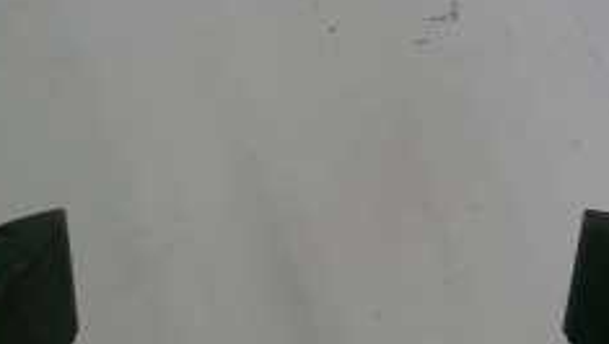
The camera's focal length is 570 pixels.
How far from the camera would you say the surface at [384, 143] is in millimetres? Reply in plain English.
Measured from the camera, the surface at [384, 143] is 265 mm away.

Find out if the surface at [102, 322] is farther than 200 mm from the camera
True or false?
true

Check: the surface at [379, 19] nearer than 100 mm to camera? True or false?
false

